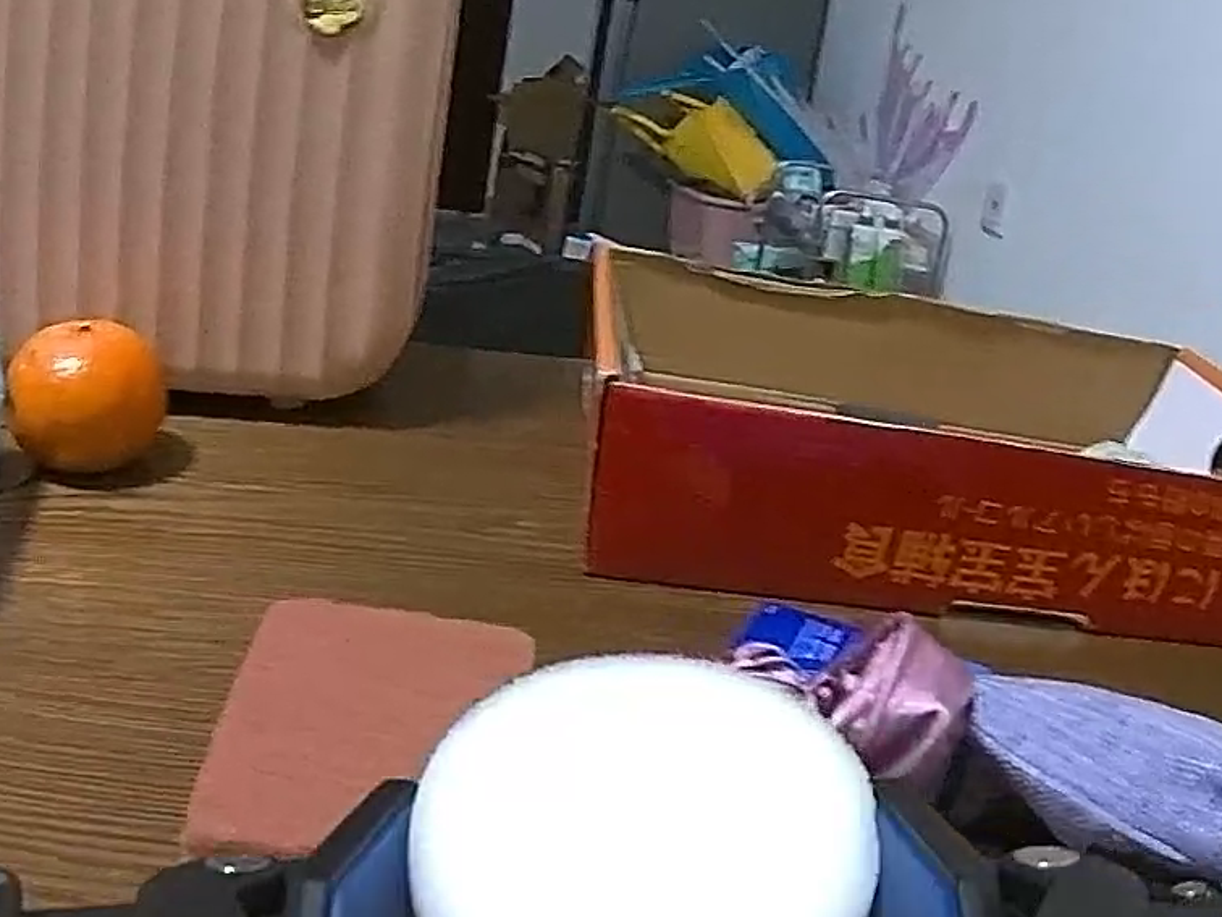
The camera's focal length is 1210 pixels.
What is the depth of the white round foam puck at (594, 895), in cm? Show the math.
Real size: about 4.8 cm
Opposite edges: (412, 895), (870, 895)
Size in pixels = 870 - 412 = 458 px
Distance from the camera = focal length * real size / size in pixels = 1210 * 4.8 / 458 = 12.7 cm
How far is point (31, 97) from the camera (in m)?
0.419
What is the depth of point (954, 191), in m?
2.111
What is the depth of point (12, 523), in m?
0.381
